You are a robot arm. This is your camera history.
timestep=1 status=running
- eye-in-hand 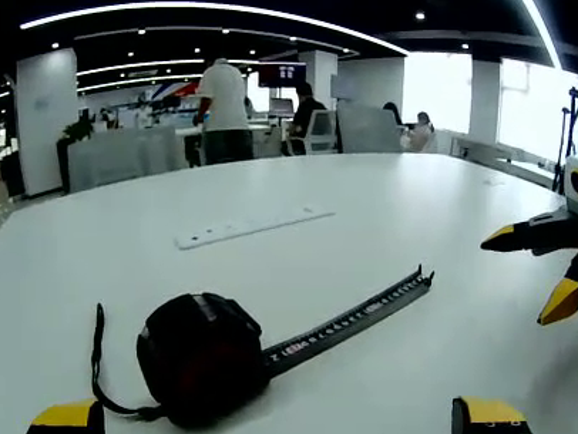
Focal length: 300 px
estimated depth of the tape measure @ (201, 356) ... 6 inches.
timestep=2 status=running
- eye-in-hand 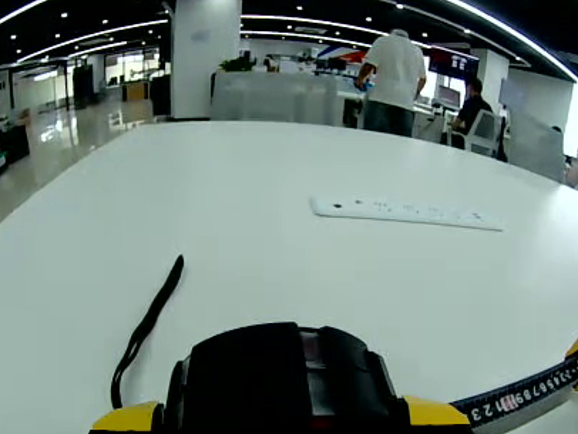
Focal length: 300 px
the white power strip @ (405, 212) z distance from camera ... 15 inches.
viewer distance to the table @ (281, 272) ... 10 inches.
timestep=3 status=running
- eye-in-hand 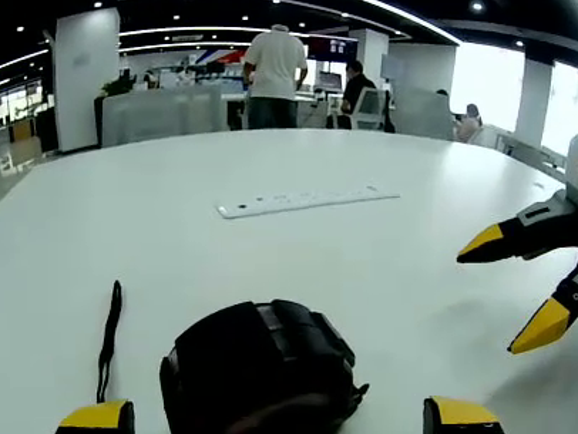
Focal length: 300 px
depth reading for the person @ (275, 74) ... 111 inches.
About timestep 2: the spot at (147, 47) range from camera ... 189 inches.
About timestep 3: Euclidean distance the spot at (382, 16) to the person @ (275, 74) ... 158 inches.
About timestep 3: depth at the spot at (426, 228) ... 15 inches.
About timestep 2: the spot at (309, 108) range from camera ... 42 inches.
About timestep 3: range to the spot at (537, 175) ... 40 inches.
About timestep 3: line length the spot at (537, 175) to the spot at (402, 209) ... 45 inches.
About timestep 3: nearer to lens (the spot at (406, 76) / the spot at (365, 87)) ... The spot at (365, 87).
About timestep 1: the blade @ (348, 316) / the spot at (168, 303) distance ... 7 inches.
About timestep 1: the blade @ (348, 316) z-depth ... 11 inches.
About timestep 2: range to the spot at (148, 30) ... 183 inches.
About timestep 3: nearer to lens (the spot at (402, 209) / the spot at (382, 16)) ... The spot at (402, 209).
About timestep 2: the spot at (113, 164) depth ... 19 inches.
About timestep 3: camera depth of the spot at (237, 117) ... 146 inches.
